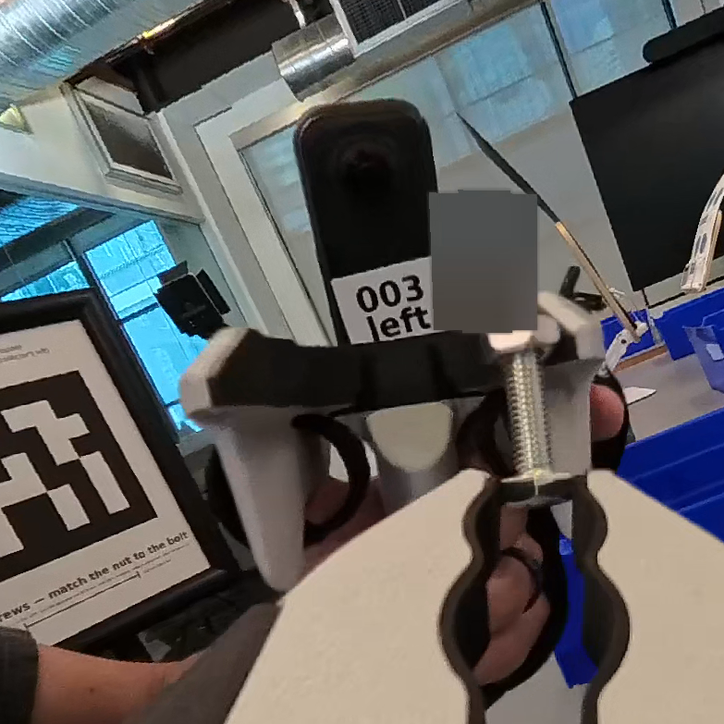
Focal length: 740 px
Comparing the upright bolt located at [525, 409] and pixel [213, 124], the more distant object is pixel [213, 124].
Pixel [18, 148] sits 13.9 feet from the camera.
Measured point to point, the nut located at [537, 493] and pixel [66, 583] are 2.2 feet apart.
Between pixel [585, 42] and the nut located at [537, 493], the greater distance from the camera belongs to pixel [585, 42].
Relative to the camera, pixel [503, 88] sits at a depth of 17.0 feet.
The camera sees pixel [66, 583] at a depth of 2.3 feet.
